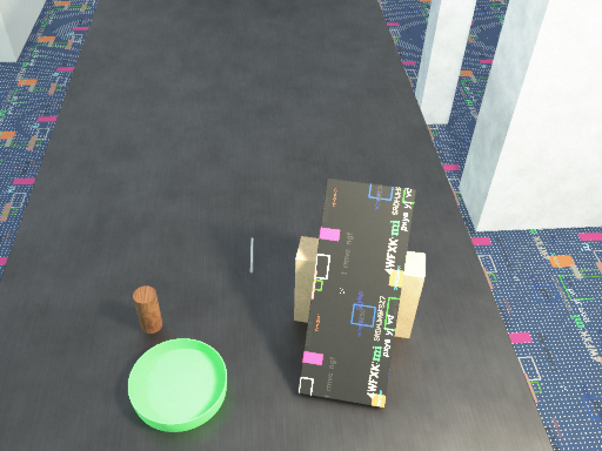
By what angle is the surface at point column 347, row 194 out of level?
about 50 degrees
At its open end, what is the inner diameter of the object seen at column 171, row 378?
about 10.2 centimetres
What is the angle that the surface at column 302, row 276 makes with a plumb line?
about 0 degrees
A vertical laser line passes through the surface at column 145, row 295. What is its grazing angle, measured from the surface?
about 89 degrees
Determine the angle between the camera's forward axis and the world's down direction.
about 46 degrees
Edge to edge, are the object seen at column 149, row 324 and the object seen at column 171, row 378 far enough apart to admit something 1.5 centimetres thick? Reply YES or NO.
YES
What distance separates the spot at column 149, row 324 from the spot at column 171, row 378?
about 7.1 centimetres
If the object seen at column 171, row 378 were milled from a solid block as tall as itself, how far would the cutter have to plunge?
about 1.6 centimetres
